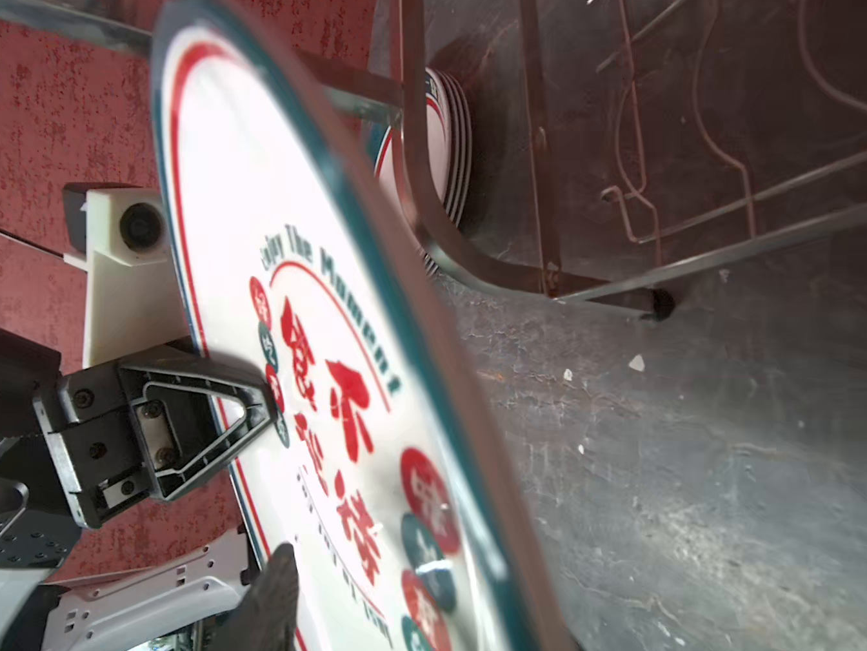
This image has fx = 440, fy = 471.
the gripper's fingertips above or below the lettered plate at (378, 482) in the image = Below.
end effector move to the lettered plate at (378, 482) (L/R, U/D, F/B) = 0.2 centimetres to the left / 1.6 centimetres up / 0.9 centimetres forward.
